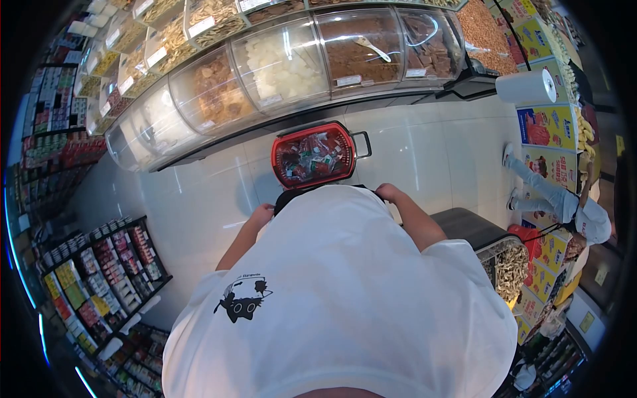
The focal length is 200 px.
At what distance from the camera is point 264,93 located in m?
0.76

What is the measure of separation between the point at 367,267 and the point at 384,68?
80.8 centimetres

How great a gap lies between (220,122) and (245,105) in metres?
0.14

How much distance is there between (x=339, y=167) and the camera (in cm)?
116.8

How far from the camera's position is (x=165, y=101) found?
679mm

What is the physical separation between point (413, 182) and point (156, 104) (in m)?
1.75

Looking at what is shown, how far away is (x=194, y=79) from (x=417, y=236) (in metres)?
1.09

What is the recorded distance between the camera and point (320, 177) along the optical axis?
1154 mm

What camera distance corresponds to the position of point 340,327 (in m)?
0.15

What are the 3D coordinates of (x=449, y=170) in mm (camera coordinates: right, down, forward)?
(1072, -265, 1399)

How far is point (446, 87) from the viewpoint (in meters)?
0.75

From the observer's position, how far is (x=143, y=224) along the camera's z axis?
5.386 ft

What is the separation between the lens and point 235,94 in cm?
77.7

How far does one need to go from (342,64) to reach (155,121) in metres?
0.93

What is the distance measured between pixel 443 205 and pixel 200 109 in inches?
71.71

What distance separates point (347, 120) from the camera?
1.37m

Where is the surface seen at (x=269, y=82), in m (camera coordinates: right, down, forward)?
(-0.203, -0.510, 0.738)

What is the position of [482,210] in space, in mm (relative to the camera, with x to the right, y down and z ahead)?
(1546, 72, 1451)
